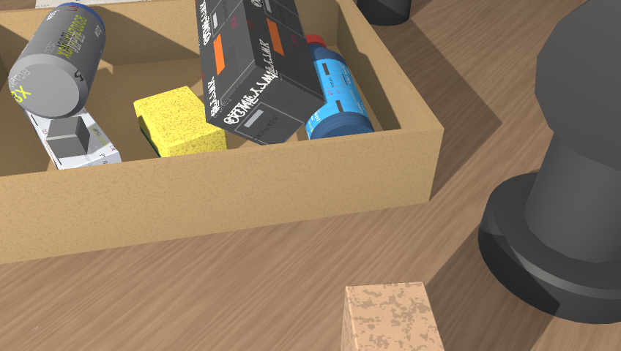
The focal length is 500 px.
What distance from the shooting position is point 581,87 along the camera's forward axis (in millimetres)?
256

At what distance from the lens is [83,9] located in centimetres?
50.5

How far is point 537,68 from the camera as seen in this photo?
266 mm

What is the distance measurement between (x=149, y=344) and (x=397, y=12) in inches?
21.10

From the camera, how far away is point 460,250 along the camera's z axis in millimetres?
378

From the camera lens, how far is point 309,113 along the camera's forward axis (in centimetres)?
40.6

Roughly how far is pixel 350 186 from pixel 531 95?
28.4cm

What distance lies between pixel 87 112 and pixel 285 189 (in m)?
0.21

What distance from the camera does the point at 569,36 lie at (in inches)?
9.75

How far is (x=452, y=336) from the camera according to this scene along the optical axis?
1.058ft

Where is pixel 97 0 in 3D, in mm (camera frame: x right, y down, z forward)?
(-284, -233, 664)

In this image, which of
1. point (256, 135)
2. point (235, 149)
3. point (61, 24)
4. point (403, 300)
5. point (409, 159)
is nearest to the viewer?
point (403, 300)

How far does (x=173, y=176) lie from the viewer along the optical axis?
13.69 inches

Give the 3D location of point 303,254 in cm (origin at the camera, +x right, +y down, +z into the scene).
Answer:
(-0.5, 6.0, 37.4)

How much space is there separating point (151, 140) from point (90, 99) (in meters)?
0.12

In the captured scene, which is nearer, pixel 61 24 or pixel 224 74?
pixel 224 74

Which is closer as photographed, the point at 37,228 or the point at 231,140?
the point at 37,228
